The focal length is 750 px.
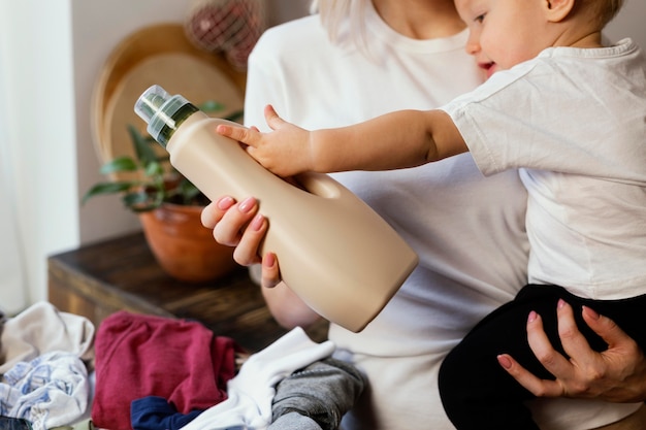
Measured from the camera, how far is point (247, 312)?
4.49ft

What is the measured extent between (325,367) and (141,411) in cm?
20

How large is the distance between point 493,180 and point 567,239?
13cm

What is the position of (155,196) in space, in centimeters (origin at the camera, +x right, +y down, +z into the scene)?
(-33, -4, 145)

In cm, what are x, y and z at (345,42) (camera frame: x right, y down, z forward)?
(3, -21, 91)

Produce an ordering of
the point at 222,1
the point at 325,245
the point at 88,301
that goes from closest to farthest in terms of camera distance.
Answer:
the point at 325,245 < the point at 88,301 < the point at 222,1

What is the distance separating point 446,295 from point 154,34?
1130 millimetres

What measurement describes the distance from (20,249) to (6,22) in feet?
1.83

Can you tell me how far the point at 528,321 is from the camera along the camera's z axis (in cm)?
77

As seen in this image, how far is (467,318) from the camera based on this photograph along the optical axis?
0.87m

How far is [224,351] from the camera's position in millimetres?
872

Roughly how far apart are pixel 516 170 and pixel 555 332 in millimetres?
193

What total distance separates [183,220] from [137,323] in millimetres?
536

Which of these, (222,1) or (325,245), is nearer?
(325,245)

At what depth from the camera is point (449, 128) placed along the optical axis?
67cm

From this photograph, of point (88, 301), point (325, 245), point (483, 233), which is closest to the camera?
point (325, 245)

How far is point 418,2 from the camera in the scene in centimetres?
90

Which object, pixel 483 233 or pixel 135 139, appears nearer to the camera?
pixel 483 233

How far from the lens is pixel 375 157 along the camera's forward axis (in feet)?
2.18

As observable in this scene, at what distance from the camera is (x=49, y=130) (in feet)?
5.66

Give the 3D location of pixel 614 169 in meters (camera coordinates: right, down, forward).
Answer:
(0.27, -0.04, 0.70)

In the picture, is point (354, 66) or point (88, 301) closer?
point (354, 66)

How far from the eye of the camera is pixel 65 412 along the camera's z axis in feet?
2.50
